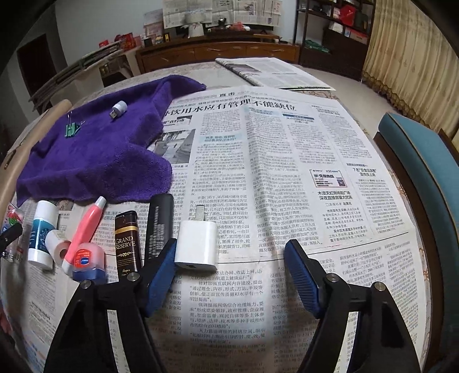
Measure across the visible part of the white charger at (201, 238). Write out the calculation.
Real span: about 2.6 cm
Edges: (177, 235), (218, 240)
Span in pixels = sqrt((218 - 177)^2 + (240 - 235)^2) = 41 px
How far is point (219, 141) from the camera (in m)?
0.19
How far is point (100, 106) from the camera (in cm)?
24.5
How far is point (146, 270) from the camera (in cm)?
7.6
